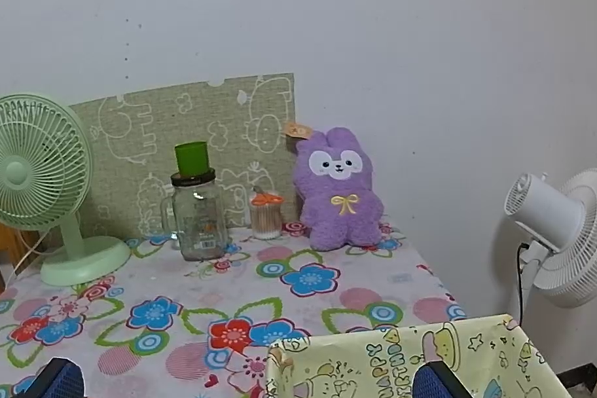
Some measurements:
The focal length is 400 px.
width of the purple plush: 11.8 cm
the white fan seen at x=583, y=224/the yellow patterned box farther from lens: The white fan
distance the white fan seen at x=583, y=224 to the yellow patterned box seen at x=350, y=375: 62.9 cm
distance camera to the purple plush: 64.5 cm
